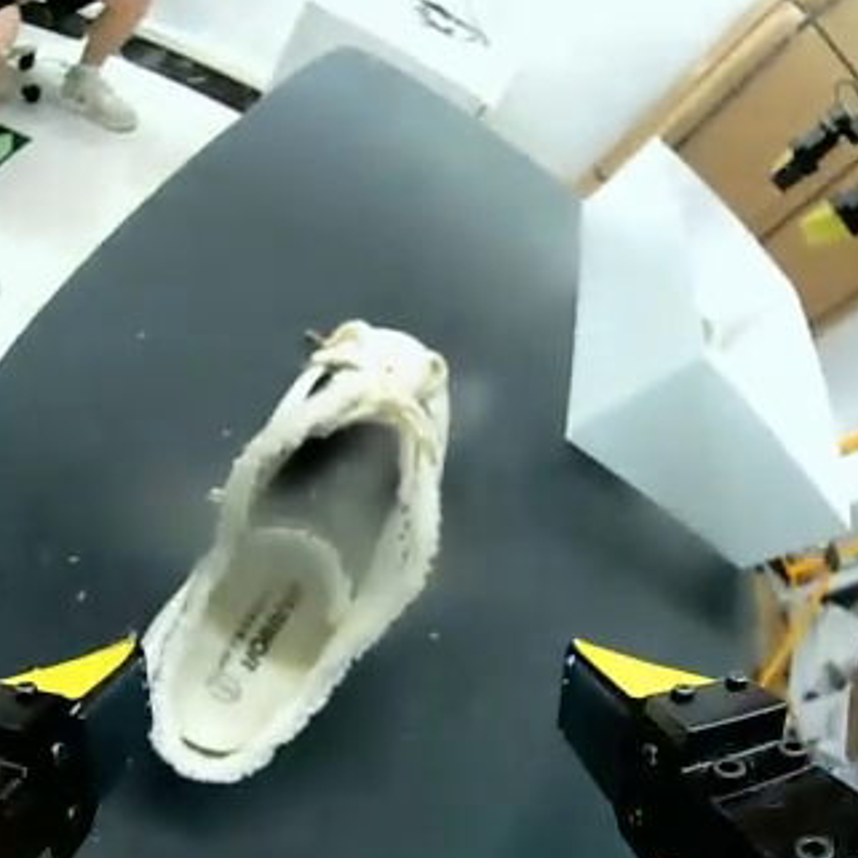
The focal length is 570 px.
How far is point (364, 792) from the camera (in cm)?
26.5
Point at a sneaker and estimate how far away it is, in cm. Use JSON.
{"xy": [292, 557], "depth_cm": 26.5}
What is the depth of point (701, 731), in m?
0.061
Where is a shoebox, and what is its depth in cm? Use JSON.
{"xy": [693, 356], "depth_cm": 32.8}
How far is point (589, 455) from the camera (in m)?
0.442
